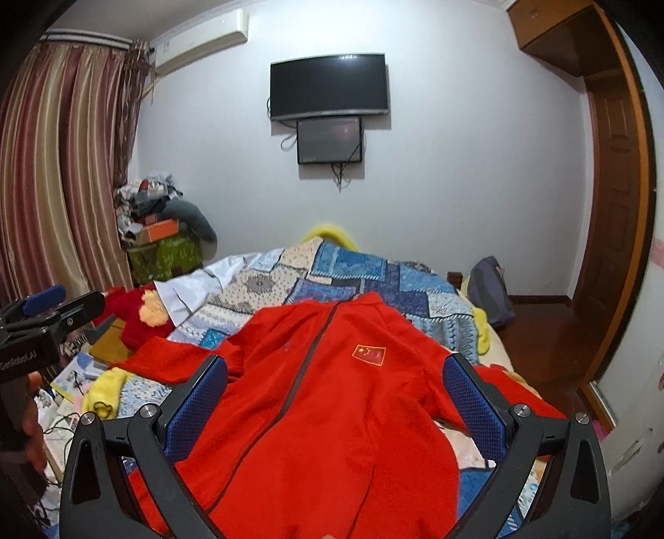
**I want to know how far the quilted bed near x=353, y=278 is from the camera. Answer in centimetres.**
Around 86.6 centimetres

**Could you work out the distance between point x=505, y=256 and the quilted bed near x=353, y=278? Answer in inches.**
Around 55.0 inches

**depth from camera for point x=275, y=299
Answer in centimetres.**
Around 77.0 centimetres

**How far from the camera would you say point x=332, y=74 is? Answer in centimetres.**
Around 121.3 centimetres

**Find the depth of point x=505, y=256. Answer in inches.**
Around 61.8 inches

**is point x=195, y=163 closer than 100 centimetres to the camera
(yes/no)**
No

